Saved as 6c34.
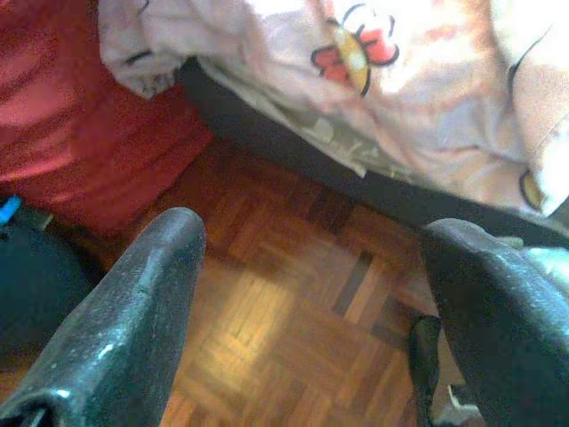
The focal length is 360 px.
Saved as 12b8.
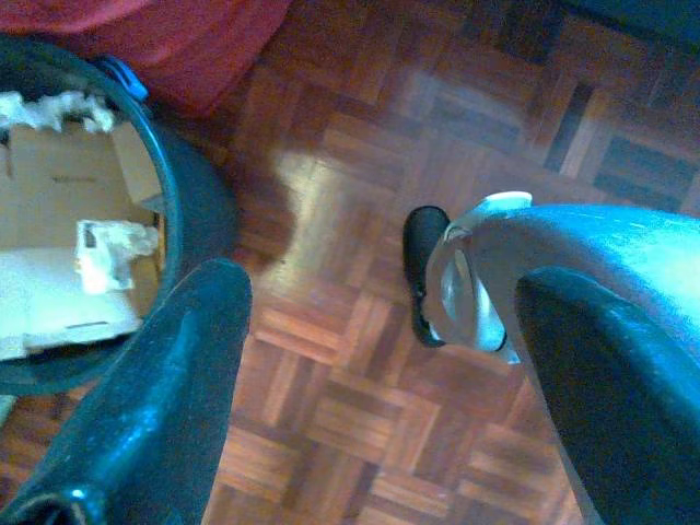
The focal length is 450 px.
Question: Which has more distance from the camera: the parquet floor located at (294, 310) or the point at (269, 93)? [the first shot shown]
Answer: The parquet floor located at (294, 310)

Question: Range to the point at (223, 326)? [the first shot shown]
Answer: About 0.667 metres

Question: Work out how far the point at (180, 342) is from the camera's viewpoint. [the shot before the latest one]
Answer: About 0.079 metres

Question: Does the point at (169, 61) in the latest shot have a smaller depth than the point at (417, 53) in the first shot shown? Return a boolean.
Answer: False

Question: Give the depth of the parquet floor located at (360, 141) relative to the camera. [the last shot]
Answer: About 0.630 metres

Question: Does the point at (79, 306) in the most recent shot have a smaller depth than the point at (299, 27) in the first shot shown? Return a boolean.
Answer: False

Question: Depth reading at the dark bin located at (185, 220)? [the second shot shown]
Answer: About 0.387 metres

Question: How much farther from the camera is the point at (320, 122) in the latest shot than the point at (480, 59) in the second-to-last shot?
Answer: 0.386 metres

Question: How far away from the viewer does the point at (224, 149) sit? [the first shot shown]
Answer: About 0.788 metres

